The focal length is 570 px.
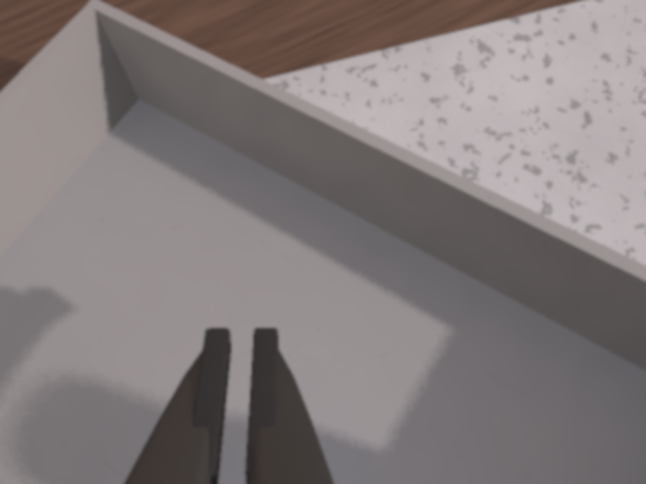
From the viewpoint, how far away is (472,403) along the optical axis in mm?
166

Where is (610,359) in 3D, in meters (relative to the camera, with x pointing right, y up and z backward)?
(0.083, -0.034, -0.170)

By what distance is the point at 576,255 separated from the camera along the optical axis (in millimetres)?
140

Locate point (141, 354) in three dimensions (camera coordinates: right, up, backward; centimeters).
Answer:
(-5.7, -3.5, -17.2)

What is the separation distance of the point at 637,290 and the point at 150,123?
0.163 meters

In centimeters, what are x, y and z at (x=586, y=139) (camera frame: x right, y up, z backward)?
(9.1, 3.6, -20.4)

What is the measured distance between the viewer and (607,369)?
0.555 ft

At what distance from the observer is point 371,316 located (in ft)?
0.577

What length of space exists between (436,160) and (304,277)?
6.4 centimetres

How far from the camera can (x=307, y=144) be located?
167 mm

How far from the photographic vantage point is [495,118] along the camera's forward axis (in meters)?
0.208

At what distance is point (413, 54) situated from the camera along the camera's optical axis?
0.220 meters

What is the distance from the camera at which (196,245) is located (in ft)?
0.611

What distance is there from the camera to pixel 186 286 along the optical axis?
0.181 metres
